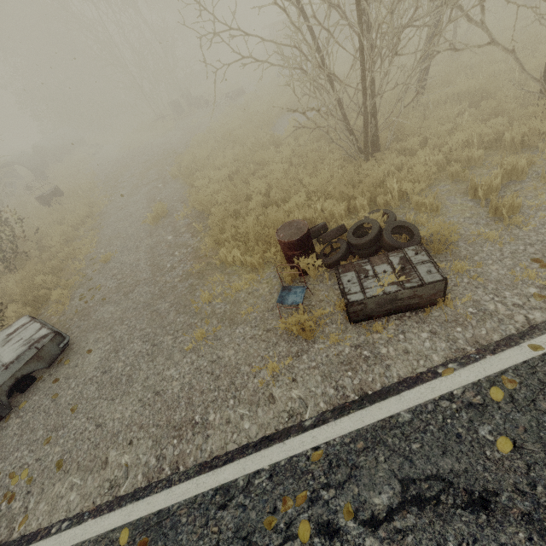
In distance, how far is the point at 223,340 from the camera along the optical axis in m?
4.61

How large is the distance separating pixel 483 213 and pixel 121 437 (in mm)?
6796

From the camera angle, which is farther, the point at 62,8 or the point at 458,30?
the point at 62,8

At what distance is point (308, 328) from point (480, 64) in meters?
10.1

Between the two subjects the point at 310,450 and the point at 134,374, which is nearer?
the point at 310,450

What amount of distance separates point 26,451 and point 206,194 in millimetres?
7393

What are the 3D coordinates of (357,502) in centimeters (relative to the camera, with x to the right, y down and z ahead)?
(78, 212, 253)

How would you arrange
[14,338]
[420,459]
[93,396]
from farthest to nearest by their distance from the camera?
[14,338] → [93,396] → [420,459]

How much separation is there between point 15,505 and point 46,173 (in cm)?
2443

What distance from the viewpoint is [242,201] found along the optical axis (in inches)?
310

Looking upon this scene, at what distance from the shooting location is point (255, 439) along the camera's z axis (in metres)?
3.32

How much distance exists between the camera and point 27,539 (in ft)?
10.9

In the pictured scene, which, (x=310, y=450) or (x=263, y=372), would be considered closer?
(x=310, y=450)

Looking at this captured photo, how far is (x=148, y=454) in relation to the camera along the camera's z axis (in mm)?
3660

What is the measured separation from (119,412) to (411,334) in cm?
453

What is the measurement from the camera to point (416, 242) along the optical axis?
4297 millimetres

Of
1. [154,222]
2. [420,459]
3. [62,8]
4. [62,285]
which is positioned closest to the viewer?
[420,459]

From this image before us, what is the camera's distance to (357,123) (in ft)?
28.0

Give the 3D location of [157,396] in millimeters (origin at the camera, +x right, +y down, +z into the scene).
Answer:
(-1808, 1928, 4270)

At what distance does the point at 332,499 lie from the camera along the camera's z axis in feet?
8.54

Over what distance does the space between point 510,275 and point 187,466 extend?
495 cm

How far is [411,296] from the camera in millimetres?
3658

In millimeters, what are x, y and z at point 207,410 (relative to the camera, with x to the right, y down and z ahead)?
(-915, 1931, 3826)
